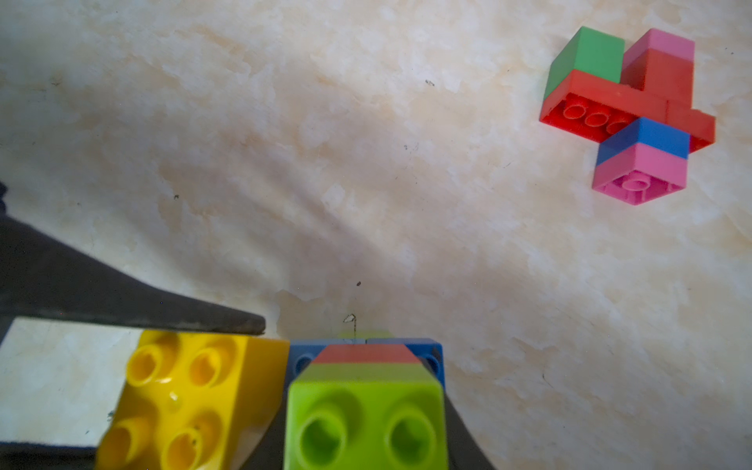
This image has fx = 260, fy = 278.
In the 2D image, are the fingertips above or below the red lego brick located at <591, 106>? Below.
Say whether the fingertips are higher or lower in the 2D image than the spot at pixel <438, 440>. Higher.
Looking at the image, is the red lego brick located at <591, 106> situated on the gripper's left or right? Right.
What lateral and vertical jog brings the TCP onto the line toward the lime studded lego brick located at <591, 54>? 15.6 centimeters right; 10.6 centimeters up.
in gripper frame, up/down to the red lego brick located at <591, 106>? 7.5 centimeters up.
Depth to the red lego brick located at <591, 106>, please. 18.4 centimeters.
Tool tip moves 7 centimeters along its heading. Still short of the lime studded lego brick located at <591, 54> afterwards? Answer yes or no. Yes.
